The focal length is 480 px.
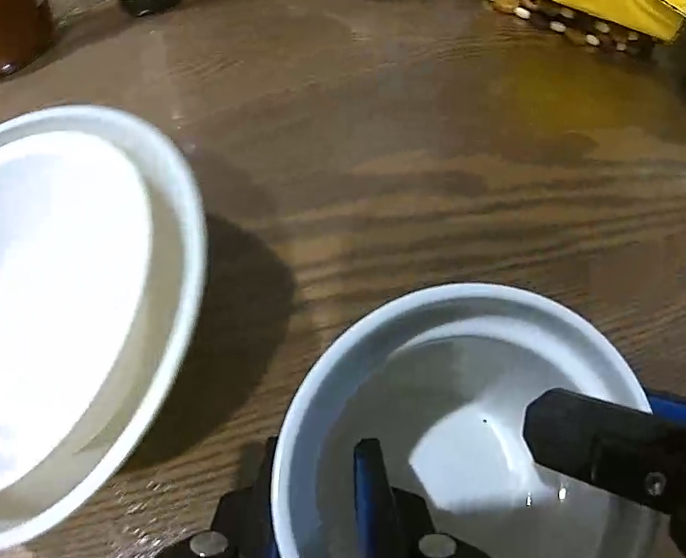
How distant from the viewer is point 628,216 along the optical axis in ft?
0.652

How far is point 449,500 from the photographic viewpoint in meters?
0.122

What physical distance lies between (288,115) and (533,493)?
0.188 metres

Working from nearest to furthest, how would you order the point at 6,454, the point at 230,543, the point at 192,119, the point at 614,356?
the point at 230,543, the point at 614,356, the point at 6,454, the point at 192,119

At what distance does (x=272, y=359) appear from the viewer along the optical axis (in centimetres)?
15.8

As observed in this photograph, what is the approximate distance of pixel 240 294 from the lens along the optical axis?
170mm

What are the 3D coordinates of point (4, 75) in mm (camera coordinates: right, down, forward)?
(-228, -148, 245)

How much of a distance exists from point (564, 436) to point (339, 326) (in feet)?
0.291

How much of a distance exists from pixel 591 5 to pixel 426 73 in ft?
0.410

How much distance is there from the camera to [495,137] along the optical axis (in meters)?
0.217

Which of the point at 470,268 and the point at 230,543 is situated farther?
the point at 470,268

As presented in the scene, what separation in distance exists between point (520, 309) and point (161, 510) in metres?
0.122

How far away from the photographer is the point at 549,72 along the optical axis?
0.252m

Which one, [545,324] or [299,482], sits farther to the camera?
[545,324]

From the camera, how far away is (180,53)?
0.247 m

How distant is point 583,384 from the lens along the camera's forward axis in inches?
4.20

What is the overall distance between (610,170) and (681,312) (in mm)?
81

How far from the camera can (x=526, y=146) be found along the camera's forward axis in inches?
8.49

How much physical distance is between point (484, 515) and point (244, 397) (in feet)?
0.277

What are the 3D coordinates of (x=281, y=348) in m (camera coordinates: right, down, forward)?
(-0.021, 0.023, 0.160)

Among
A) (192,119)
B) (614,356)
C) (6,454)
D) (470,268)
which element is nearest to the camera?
(614,356)

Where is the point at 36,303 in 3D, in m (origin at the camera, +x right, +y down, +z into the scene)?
(-0.110, 0.006, 0.147)

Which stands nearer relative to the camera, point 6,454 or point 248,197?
point 6,454
